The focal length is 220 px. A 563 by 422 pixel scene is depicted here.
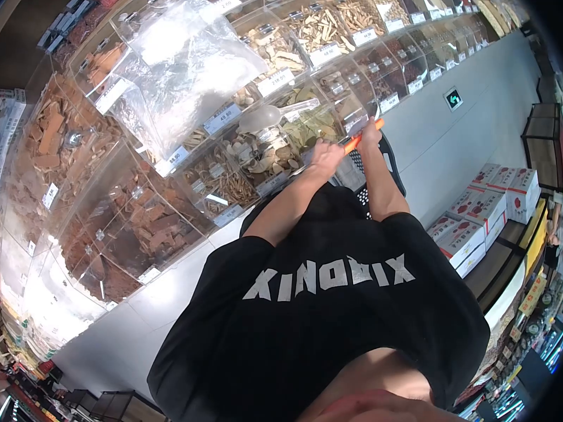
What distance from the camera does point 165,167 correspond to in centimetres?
49.6

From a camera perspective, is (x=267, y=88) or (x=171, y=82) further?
(x=267, y=88)

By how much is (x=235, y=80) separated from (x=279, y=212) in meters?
0.340

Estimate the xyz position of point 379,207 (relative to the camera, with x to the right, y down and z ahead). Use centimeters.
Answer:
(20.7, -0.8, 42.4)

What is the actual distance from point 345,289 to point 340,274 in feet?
0.084

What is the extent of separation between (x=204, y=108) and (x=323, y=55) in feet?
1.157

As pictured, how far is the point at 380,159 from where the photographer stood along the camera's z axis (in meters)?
0.487

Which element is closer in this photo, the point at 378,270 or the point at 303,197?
the point at 378,270

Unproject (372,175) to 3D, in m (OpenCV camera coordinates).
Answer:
(0.217, -0.083, 0.477)

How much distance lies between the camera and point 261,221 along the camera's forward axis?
1.211 ft

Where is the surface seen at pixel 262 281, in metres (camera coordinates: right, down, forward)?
(-0.023, 0.088, 0.262)

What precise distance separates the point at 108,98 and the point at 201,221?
0.512 metres

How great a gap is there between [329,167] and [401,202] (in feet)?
0.658

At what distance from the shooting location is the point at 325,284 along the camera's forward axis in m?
0.256

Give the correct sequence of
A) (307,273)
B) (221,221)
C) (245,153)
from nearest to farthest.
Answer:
(307,273), (245,153), (221,221)

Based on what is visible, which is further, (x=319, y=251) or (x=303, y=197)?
(x=303, y=197)

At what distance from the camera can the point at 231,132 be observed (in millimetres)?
595

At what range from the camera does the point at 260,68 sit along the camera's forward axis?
17.07 inches

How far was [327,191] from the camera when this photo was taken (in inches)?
23.04

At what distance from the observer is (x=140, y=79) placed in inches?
14.24

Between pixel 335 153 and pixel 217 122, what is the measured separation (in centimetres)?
30.5

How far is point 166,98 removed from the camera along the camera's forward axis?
41.1 centimetres

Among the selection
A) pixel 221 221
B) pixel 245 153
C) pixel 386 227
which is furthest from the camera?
pixel 221 221
